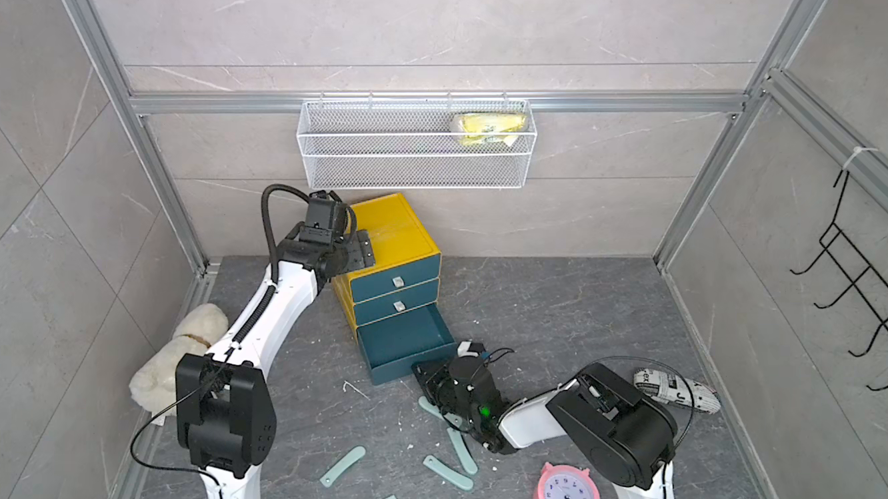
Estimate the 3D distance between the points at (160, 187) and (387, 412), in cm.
69.3
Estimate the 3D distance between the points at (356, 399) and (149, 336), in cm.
46.8
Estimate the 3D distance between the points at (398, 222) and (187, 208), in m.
0.532
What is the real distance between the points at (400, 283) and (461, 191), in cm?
31.6
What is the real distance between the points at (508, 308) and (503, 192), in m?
0.266
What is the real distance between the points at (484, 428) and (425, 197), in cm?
56.5
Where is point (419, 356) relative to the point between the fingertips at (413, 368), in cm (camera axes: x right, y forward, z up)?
1.0, -2.6, 2.7
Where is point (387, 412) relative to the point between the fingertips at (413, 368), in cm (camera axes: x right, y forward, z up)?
-5.2, -2.1, -8.5
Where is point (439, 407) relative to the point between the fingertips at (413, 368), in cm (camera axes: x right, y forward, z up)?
4.7, -6.6, -6.6
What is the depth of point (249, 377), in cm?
53.2
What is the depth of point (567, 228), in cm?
119.7
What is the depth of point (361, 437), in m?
0.935
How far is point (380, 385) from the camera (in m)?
1.002
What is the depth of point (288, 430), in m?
0.948
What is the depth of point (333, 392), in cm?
99.6
